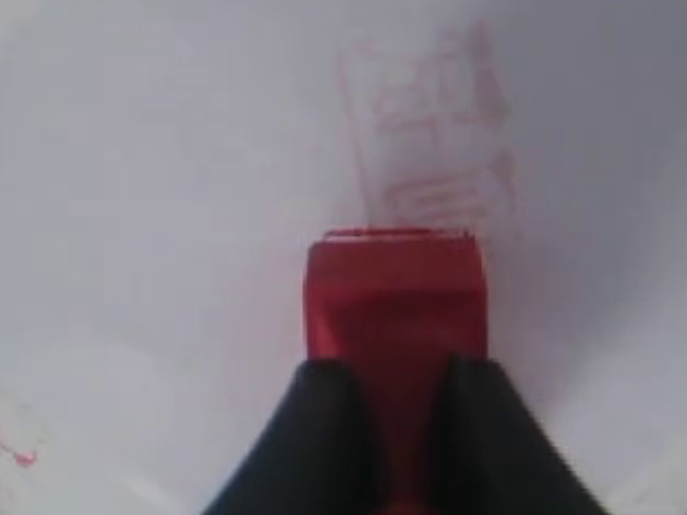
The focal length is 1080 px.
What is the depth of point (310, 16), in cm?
15.6
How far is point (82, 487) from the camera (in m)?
0.188
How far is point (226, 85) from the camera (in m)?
0.161
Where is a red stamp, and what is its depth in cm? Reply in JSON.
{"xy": [427, 109], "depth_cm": 15.6}
